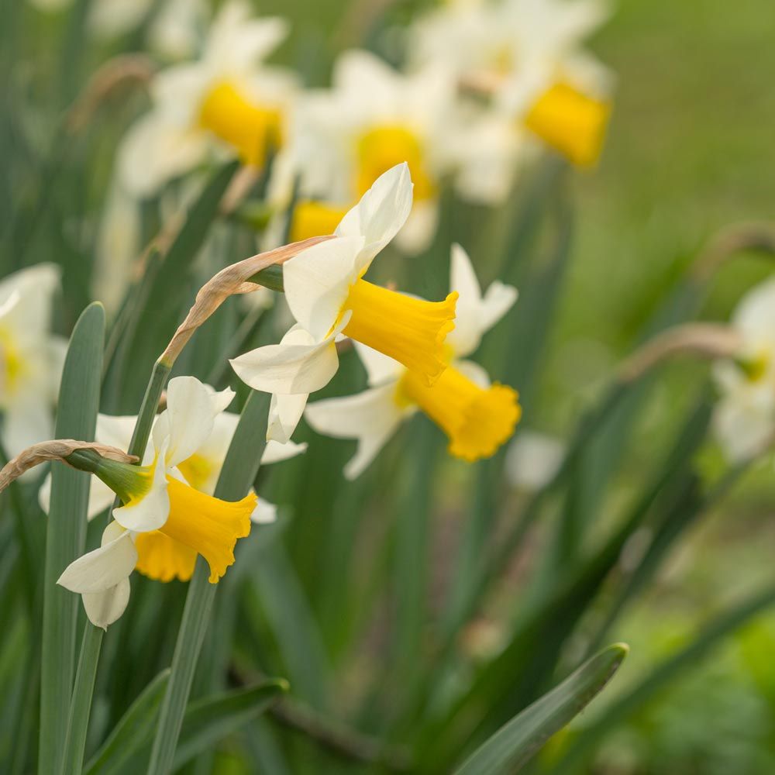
camera-nearest of the spot at pixel 356,317 and the spot at pixel 347,420 = the spot at pixel 356,317
the white daffodil petal at pixel 291,365 depth estimate = 16.7 in
the spot at pixel 401,181 observed depth = 16.8 in
